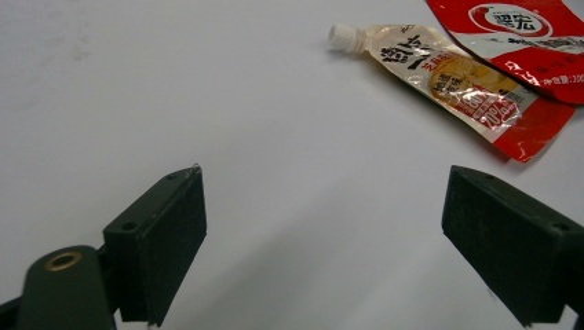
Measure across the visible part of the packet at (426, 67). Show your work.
Physical span ~ 15.0 cm
Endpoints: (359, 29), (551, 137)
Apparent span = sqrt((551 - 359)**2 + (137 - 29)**2) = 220 px
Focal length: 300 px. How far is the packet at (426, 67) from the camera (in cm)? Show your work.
Distance = focal length * physical span / apparent span = 300 * 15.0 / 220 = 20.5 cm
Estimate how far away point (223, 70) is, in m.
0.224
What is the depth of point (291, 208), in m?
0.158
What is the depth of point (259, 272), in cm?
13.7
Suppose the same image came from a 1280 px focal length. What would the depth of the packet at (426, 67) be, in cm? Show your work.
Distance = focal length * physical span / apparent span = 1280 * 15.0 / 220 = 87.3 cm
